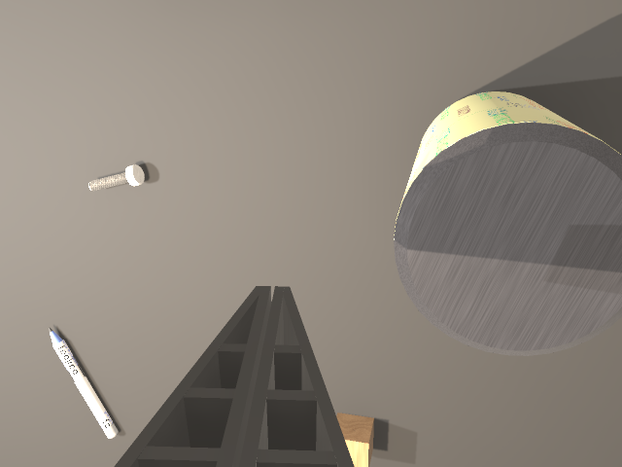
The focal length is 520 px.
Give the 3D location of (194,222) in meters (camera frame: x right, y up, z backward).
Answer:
(-0.066, 0.006, -0.297)

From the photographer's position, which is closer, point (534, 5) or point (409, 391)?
point (534, 5)

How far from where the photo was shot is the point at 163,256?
310 millimetres

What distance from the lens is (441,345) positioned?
0.28 m

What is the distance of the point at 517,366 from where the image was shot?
277mm

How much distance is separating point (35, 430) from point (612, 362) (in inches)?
15.21

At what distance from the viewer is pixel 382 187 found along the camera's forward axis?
264 mm

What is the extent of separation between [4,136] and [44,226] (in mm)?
57

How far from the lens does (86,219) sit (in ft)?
1.03

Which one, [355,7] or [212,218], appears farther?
[212,218]

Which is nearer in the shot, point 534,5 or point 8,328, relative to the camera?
point 534,5

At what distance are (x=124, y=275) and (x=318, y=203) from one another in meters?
0.13

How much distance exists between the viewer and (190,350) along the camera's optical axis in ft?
1.07

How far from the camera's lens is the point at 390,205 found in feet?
0.87

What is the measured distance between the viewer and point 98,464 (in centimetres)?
38.2

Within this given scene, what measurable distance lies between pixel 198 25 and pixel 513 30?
5.88 inches

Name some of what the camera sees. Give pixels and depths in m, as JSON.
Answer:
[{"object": "bolt", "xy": [128, 176], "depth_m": 0.285}, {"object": "pen", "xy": [83, 385], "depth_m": 0.351}, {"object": "can", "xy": [512, 228], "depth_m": 0.134}, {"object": "block", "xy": [358, 437], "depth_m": 0.294}]

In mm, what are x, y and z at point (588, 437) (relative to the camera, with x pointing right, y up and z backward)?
(149, -109, -280)
